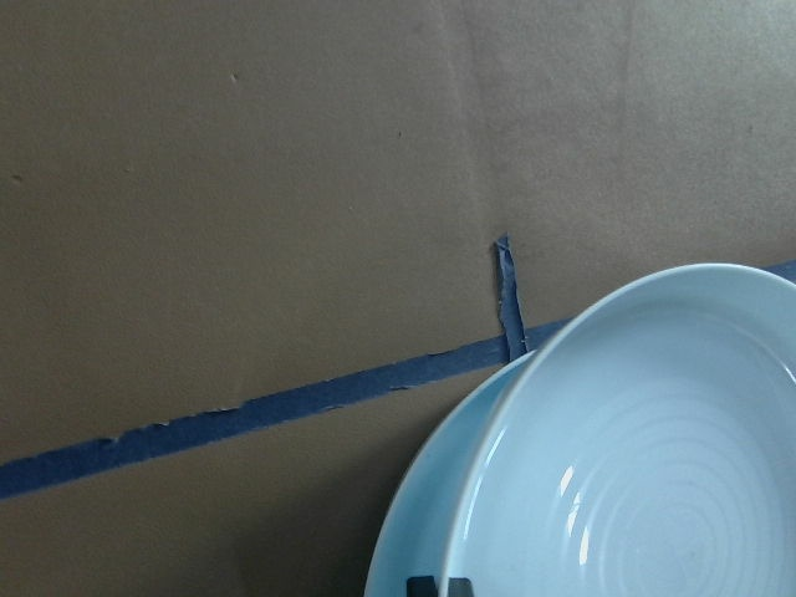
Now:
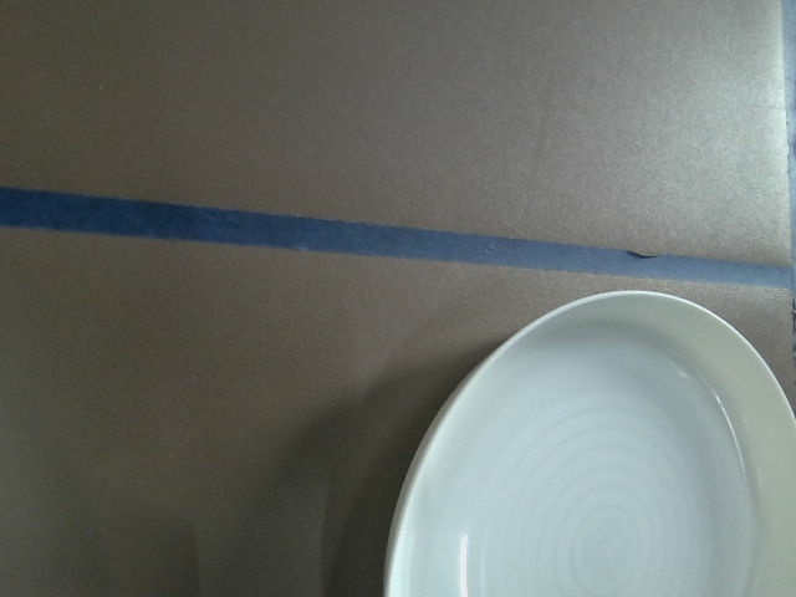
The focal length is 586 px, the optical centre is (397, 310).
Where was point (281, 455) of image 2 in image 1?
out of view
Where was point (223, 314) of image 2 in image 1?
out of view
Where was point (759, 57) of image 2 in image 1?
out of view
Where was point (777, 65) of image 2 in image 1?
out of view
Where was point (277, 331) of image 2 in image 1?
out of view
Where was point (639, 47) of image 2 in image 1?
out of view
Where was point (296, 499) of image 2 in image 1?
out of view
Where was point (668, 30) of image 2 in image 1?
out of view
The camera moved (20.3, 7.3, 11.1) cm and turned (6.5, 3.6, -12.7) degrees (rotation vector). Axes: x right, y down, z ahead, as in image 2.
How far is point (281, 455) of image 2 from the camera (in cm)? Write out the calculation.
Match in image 1: out of view, so can't triangulate
Depth by eye ≈ 16.0 cm
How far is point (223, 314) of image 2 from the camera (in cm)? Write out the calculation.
Match in image 1: out of view, so can't triangulate
Depth by eye ≈ 15.6 cm
